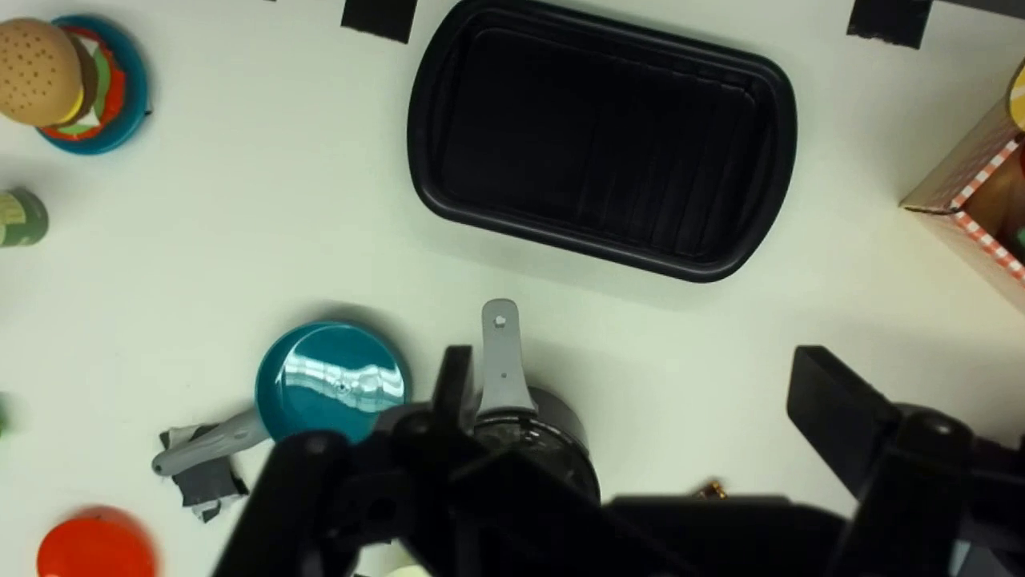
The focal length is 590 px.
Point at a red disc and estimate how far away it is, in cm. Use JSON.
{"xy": [96, 546], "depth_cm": 47.8}
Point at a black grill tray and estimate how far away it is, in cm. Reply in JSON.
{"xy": [600, 145], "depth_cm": 41.3}
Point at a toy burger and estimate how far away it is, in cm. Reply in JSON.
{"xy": [47, 73], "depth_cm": 37.7}
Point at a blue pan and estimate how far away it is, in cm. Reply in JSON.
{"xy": [332, 381], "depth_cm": 45.1}
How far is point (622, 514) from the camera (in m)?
0.09
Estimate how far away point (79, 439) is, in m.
0.47
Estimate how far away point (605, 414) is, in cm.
44.4
